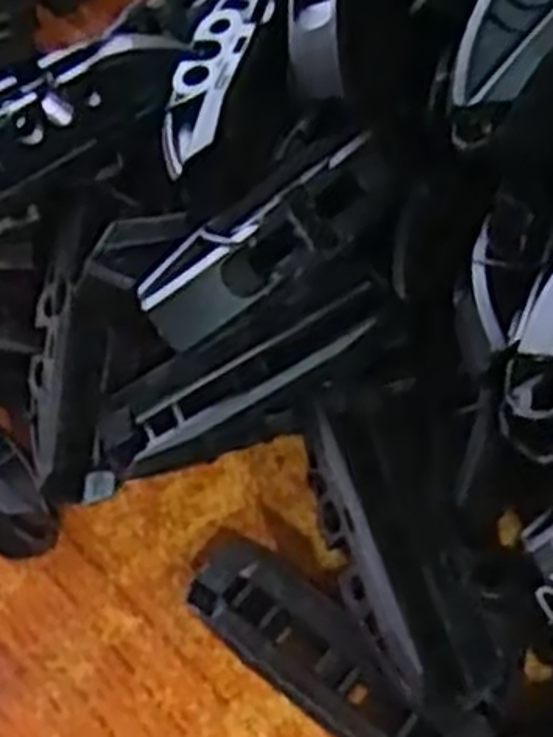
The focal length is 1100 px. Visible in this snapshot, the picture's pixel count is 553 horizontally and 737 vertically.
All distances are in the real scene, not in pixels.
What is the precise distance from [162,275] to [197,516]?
2.62 inches

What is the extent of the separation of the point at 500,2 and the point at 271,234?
0.07 metres

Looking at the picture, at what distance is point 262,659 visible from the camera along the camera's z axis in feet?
0.76

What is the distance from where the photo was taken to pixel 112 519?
0.875ft

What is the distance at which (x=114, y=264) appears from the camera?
0.23 m

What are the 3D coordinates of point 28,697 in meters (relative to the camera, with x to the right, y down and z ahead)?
(-0.055, 0.073, 0.245)

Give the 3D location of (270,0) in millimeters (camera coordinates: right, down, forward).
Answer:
(-1, -84, 252)

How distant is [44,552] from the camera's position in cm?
26.0

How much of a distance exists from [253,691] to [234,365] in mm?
72

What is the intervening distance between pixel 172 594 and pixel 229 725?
33 millimetres

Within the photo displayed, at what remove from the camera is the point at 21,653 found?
25.0cm

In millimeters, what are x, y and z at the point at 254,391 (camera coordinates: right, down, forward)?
(-5, 5, 236)

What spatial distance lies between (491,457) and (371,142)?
73 millimetres

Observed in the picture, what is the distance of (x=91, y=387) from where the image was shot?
9.97 inches

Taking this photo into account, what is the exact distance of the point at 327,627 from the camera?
235mm

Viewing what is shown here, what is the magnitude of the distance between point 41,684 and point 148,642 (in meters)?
0.03

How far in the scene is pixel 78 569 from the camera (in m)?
0.26

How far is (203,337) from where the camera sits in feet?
0.74
